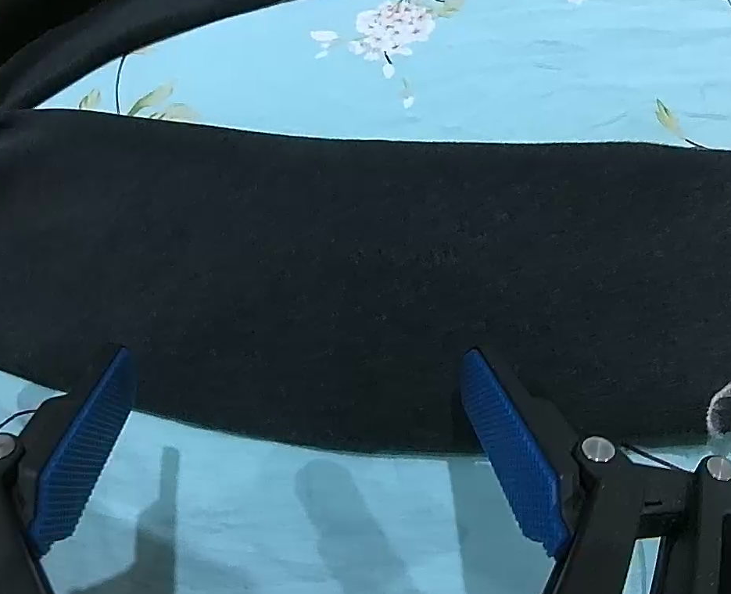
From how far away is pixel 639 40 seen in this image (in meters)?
0.217

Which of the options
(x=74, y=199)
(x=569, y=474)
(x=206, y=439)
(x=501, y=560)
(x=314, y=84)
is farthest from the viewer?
(x=314, y=84)

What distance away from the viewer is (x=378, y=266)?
0.168 metres

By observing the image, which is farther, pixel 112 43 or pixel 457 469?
pixel 112 43

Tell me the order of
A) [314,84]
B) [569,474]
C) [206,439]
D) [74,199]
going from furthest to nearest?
[314,84] > [74,199] > [206,439] > [569,474]

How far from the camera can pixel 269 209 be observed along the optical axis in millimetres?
179

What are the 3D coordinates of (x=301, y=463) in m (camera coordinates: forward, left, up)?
(0.155, 0.020, -0.056)

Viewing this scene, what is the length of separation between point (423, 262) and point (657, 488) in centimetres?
11.1

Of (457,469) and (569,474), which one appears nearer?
(569,474)

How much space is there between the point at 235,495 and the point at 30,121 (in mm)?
219

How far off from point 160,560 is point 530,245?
0.172 metres

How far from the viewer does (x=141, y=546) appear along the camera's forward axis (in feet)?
0.478

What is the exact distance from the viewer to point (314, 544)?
144 mm

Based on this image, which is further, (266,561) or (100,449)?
(266,561)

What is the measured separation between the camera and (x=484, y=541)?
141 mm

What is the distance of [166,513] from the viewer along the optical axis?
0.493 ft

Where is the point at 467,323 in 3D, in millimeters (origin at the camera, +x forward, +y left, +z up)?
(160, -34, -9)

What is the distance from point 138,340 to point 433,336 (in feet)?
0.348

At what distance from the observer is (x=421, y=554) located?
0.140 metres

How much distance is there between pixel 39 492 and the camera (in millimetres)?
63

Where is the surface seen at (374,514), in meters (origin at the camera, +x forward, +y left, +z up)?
(0.147, -0.005, -0.071)

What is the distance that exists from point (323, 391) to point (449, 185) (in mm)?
88

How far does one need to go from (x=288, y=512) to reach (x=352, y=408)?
41mm
